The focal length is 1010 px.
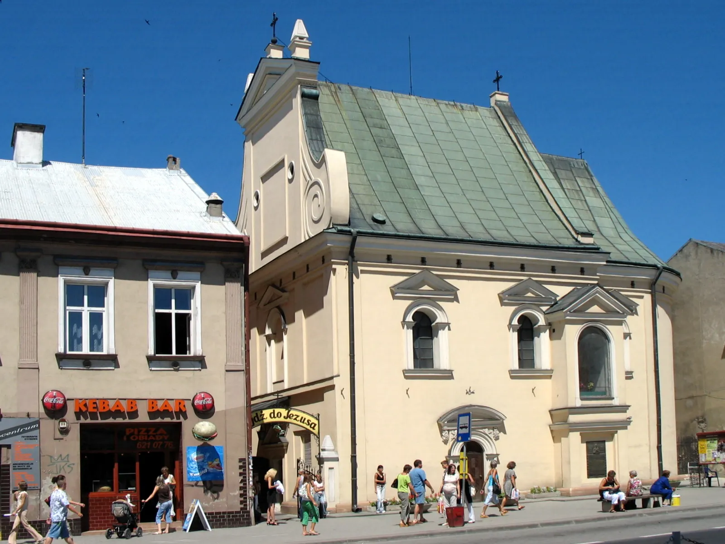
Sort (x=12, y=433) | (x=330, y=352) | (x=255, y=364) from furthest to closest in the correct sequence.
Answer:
(x=255, y=364)
(x=330, y=352)
(x=12, y=433)

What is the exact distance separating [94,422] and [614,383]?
57.1 feet

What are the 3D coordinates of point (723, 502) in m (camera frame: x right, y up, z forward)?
(9.47, -6.05, 26.59)

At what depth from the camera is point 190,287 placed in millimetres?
26203

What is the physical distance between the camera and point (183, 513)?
25.4 meters

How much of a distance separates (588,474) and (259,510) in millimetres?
10731

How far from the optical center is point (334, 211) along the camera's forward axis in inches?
1223

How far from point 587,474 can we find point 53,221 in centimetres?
1848

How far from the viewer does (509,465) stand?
27.2 m

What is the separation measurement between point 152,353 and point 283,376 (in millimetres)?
9426

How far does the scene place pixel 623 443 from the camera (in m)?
33.5

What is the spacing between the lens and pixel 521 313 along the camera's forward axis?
110ft

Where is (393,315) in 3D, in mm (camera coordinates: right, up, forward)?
(980, -1354, 31547)

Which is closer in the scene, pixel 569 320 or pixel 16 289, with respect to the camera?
pixel 16 289

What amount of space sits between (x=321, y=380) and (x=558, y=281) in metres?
9.07

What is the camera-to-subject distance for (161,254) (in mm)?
25969

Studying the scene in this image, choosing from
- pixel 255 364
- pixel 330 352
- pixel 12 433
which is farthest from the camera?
pixel 255 364

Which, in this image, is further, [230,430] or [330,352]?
[330,352]

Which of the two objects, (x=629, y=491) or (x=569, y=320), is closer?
(x=629, y=491)

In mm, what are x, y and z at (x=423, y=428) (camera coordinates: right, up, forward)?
(1889, -4823, 31172)

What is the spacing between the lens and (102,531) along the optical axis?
24.7 metres

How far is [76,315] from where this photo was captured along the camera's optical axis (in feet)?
82.5

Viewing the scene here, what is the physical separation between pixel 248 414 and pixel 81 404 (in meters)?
4.21
